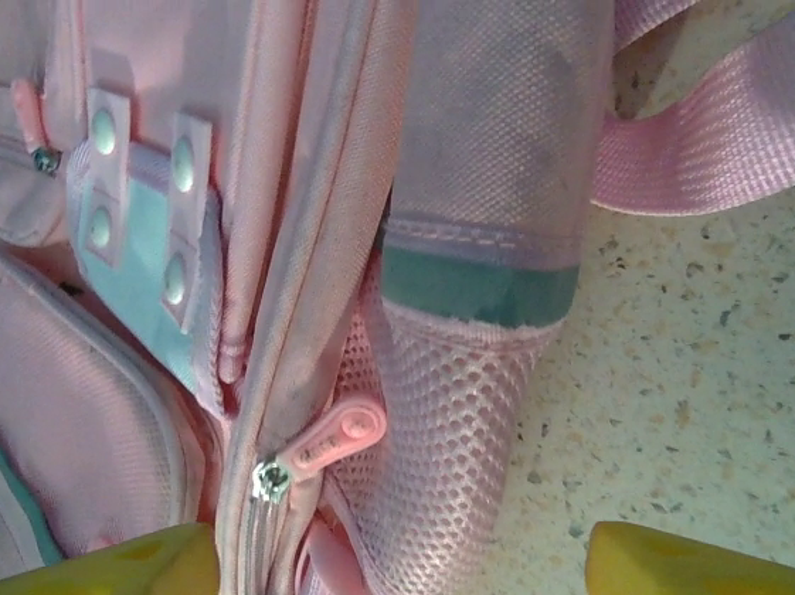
To get to the metal zip slider @ <354, 424>, must the bag @ <194, 333> move right or left in the picture?
Answer:
right
If the metal zip slider @ <354, 424> is your reference, is the bag @ <194, 333> up or down in this image?
Answer:
up
